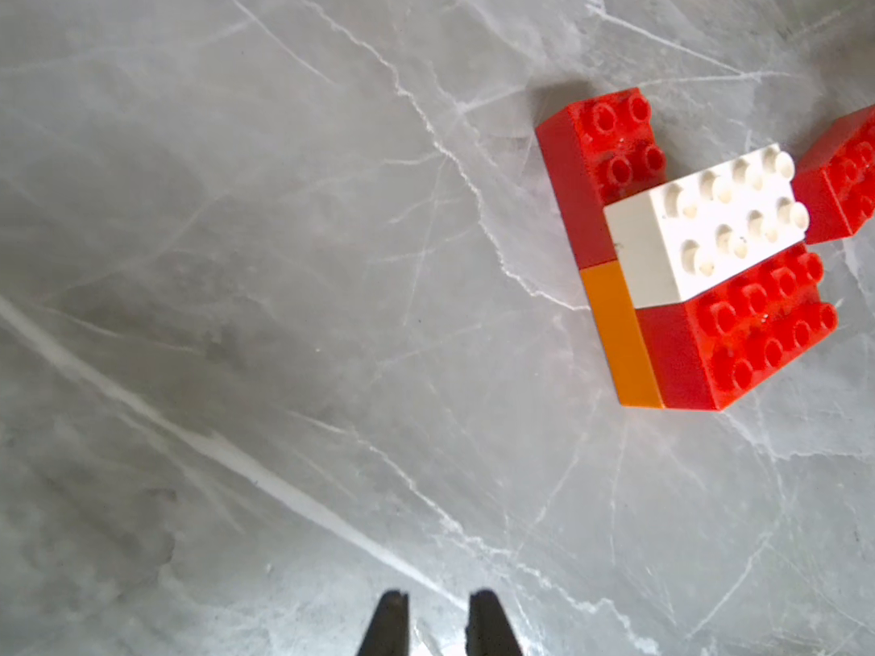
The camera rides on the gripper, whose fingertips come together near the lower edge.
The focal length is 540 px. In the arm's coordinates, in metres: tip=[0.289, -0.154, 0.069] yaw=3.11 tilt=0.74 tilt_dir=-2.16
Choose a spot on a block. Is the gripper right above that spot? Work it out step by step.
Block: at (603, 155)
Spot straight below the gripper: (342, 547)
Error right in the picture ≈ 0.077 m
Error up in the picture ≈ 0.108 m
Picture right, in the arm's axes = (cos(yaw), sin(yaw)) = (cos(3.11), sin(3.11)) = (-1.000, 0.032)
Picture up, in the arm's axes = (-sin(yaw), cos(yaw)) = (-0.032, -1.000)
Move = error right × picture right + error up × picture up = 0.077 × (-1.000, 0.032) + 0.108 × (-0.032, -1.000) = (-0.080, -0.106) m
Goal = tip + move = (0.289, -0.154) + (-0.080, -0.106) = (0.209, -0.260) m
Length of the move = √((-0.080)² + (-0.106)²) = 0.133 m
Lined up (within 0.02 m)? 0.133 ≥ 0.02, so no
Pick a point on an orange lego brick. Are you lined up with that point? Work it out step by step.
Orange lego brick: at (603, 279)
Spot straight below the gripper: (342, 547)
Error right in the picture ≈ 0.084 m
Error up in the picture ≈ 0.074 m
Picture right, in the arm's axes = (cos(yaw), sin(yaw)) = (cos(3.11), sin(3.11)) = (-1.000, 0.032)
Picture up, in the arm's axes = (-sin(yaw), cos(yaw)) = (-0.032, -1.000)
Move = error right × picture right + error up × picture up = 0.084 × (-1.000, 0.032) + 0.074 × (-0.032, -1.000) = (-0.086, -0.071) m
Goal = tip + move = (0.289, -0.154) + (-0.086, -0.071) = (0.203, -0.225) m
Length of the move = √((-0.086)² + (-0.071)²) = 0.112 m
Lined up (within 0.02 m)? 0.112 ≥ 0.02, so no
